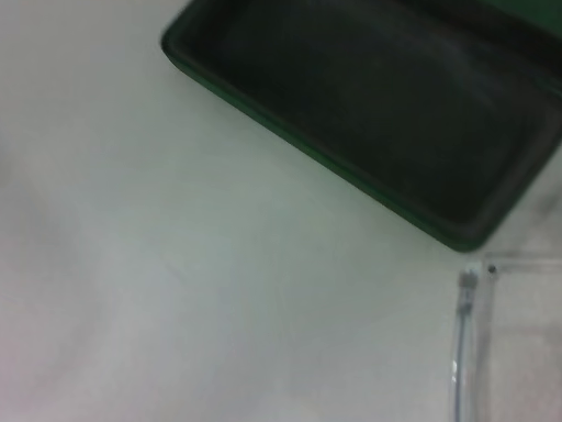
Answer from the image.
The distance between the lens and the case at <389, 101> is 26.1 centimetres.
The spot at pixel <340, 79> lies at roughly 27.0 centimetres from the camera.
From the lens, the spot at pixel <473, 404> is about 22.7 centimetres away.
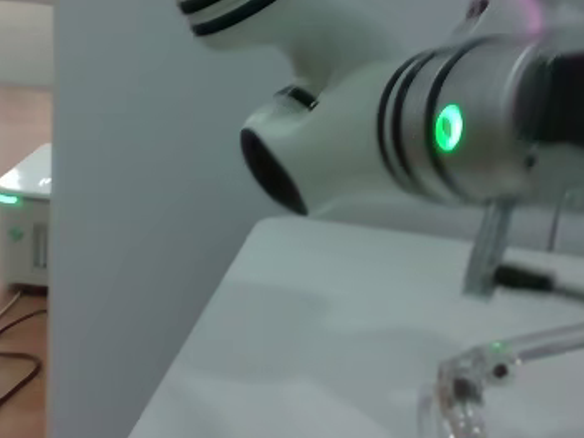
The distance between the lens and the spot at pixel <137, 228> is 77.5 centimetres.
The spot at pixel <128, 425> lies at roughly 83.6 centimetres from the camera.
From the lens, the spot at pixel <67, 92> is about 74.8 centimetres away.
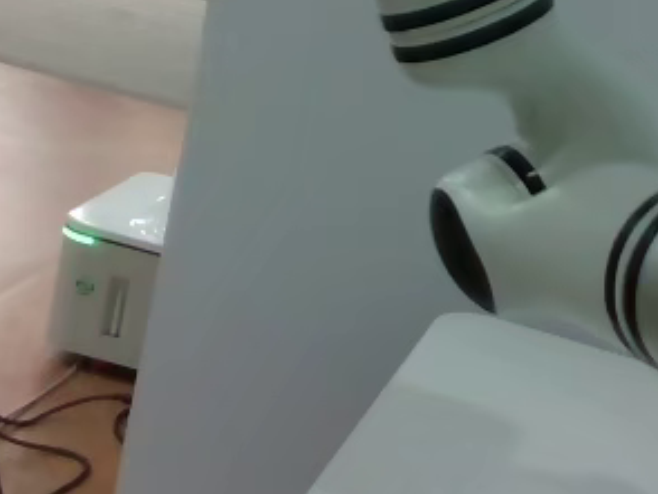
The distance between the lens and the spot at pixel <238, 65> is 75.6 centimetres.
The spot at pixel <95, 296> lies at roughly 197.7 centimetres from the camera.
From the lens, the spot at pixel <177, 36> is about 364.8 centimetres away.
